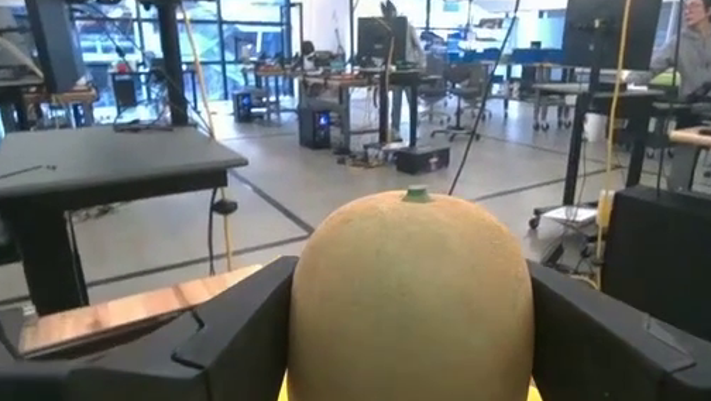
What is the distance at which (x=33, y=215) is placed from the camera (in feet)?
2.627

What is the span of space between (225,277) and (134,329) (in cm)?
19.2

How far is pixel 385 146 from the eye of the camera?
4777 mm

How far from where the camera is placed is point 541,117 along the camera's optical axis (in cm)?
611.1

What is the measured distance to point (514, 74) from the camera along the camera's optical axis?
5.884 meters

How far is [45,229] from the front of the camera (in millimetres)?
821

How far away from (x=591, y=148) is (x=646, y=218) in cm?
242.7

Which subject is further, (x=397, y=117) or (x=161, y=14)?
(x=397, y=117)

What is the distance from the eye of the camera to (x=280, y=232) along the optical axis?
3172 mm

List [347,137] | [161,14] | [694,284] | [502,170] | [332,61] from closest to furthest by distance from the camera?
[161,14]
[694,284]
[502,170]
[347,137]
[332,61]

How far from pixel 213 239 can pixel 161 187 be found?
2.210m

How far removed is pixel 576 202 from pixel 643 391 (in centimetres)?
363.8

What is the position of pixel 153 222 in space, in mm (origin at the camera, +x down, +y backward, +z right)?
(157, -3336, -1455)

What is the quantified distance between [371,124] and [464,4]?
1.986 m

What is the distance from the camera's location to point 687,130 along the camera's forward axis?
2121mm

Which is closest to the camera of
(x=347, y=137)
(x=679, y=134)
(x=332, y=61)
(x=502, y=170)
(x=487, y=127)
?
(x=679, y=134)

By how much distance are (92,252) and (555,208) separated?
3.091 metres

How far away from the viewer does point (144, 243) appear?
299.8 cm

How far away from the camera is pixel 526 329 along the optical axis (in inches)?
3.43

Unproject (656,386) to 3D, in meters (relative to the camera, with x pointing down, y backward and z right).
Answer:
(0.025, -0.060, 0.040)

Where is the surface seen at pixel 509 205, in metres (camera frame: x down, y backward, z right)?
(0.039, -3.608, 1.233)

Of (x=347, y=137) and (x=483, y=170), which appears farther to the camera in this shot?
(x=347, y=137)

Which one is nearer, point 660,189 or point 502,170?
point 660,189
